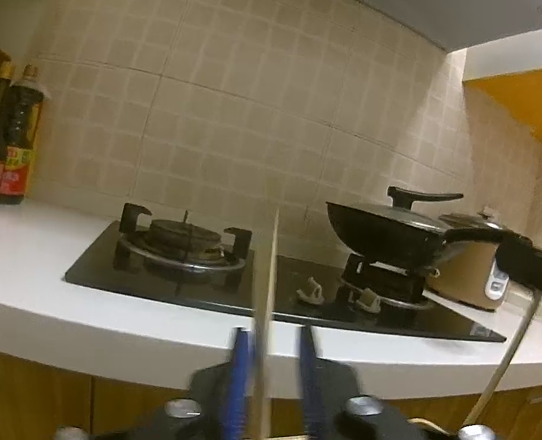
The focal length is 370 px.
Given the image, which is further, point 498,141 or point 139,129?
point 498,141

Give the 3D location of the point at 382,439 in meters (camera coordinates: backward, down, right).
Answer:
(-0.066, 0.047, 0.024)

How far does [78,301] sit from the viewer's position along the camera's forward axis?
0.314 m

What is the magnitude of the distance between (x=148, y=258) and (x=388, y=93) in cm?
82.6

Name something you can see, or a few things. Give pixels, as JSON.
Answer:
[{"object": "stove", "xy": [284, 280]}]

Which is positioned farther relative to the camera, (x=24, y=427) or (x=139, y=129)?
(x=139, y=129)

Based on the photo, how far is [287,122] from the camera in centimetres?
92.0

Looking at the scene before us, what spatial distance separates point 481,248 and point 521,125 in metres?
0.703

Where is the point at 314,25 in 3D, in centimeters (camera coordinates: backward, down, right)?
(-90.0, -53.8, 11.7)

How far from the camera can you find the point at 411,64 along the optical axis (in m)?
1.000

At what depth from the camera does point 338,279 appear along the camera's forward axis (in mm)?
733

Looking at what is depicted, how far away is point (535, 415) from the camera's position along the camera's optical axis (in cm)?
54.6

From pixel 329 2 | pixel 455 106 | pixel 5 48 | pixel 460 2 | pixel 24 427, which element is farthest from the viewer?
pixel 455 106

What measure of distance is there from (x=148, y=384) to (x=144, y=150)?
0.650 m

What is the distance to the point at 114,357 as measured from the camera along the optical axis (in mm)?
284

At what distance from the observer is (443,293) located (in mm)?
934

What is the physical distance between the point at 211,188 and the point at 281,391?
62.8cm

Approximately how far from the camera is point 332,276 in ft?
2.466
